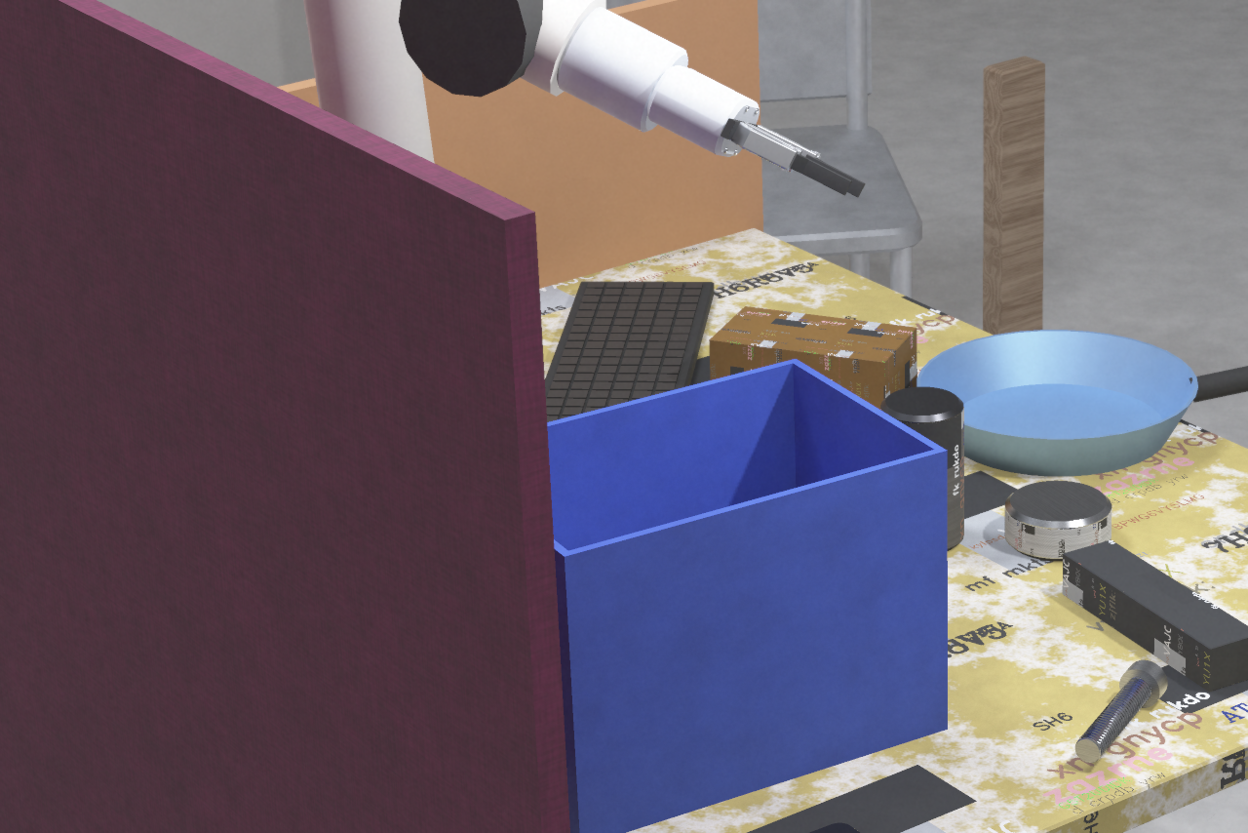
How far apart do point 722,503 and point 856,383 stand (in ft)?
1.404

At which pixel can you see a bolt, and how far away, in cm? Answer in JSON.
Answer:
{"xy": [1122, 708], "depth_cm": 231.0}

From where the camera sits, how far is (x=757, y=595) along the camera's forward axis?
221.4 cm

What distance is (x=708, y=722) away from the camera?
2231 mm

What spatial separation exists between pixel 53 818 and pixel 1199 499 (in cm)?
97.7

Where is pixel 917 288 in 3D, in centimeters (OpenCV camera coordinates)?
(45.7, -19.9, 505.5)

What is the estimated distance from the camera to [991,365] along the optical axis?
2.890 m

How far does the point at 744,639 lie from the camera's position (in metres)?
2.222

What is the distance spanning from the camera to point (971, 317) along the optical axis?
194.30 inches

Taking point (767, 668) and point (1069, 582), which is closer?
point (767, 668)

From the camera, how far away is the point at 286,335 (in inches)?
80.86

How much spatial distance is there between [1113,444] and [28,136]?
93.9 centimetres

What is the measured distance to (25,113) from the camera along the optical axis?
7.616 feet

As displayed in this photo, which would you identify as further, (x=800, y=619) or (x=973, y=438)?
(x=973, y=438)

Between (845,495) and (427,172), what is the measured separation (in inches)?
19.22

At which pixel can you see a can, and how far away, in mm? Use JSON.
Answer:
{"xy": [1056, 519], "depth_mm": 2571}

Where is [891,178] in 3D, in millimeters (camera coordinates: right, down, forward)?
(342, -305, 4158)

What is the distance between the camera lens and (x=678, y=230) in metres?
3.250

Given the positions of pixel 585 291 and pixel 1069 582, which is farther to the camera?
pixel 585 291
